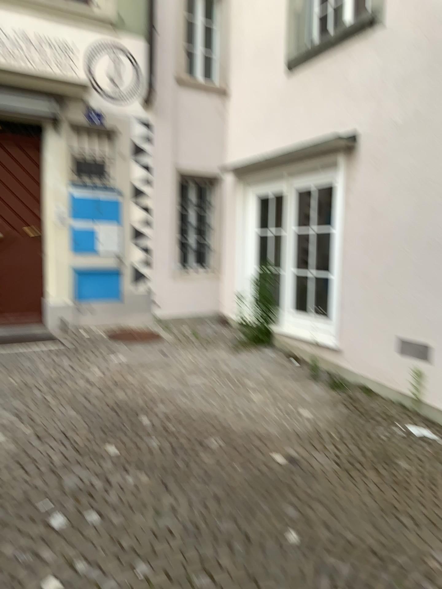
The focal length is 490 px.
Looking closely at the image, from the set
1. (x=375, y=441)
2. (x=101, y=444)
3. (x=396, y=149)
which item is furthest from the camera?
(x=396, y=149)

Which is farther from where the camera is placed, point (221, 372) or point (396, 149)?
point (221, 372)

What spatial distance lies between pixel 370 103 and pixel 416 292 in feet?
5.80

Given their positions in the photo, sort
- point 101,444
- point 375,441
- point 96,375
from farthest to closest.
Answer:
point 96,375
point 375,441
point 101,444

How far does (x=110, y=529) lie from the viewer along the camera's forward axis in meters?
2.39

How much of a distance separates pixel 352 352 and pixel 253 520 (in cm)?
253

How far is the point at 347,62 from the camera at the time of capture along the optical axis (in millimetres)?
4762

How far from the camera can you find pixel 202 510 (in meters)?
2.58

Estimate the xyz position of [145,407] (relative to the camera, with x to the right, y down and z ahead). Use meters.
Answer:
(-0.60, 0.89, 3.82)

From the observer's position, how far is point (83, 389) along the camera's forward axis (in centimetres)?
410

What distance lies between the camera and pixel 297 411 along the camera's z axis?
3.93 m

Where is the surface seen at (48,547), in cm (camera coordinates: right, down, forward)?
(-79, 117, 226)

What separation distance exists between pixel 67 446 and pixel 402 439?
7.67 ft

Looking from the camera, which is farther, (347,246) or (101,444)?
(347,246)

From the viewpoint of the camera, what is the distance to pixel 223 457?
3.13 m

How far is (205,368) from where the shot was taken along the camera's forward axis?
4840 millimetres

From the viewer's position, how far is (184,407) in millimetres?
3873

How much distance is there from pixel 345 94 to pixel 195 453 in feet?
11.9

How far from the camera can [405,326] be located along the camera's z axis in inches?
164

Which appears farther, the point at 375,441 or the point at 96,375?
the point at 96,375

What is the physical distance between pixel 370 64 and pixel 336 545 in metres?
3.96

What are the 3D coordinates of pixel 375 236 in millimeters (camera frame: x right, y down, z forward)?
(1381, -503, 4438)

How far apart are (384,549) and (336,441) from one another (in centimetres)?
111
